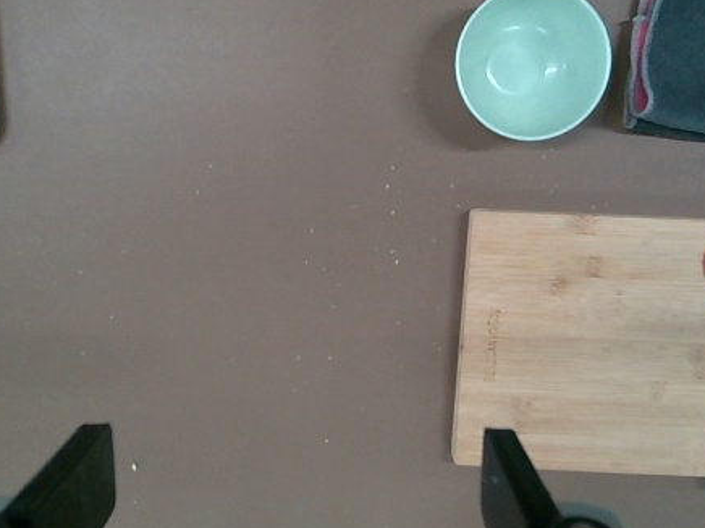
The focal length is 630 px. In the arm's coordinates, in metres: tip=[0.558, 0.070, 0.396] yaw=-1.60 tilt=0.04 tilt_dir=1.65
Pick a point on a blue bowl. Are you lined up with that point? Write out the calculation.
Blue bowl: pixel (532, 50)
Going straight down, the gripper lands at: (348, 228)
Offset right in the picture ≈ 0.157 m
Offset up in the picture ≈ 0.151 m
Picture right, in the arm's axes = (cos(yaw), sin(yaw)) = (cos(-1.60), sin(-1.60)) = (-0.029, -1.000)
Picture up, in the arm's axes = (-sin(yaw), cos(yaw)) = (1.000, -0.029)
Move = offset right · picture right + offset up · picture up = 0.157 · (-0.029, -1.000) + 0.151 · (1.000, -0.029) = (0.146, -0.161) m
New position = tip + move = (0.558, 0.070) + (0.146, -0.161) = (0.704, -0.091) m
Length of the move = √(0.146² + (-0.161)²) = 0.217 m
Lined up (within 0.02 m)? 0.217 ≥ 0.02, so no
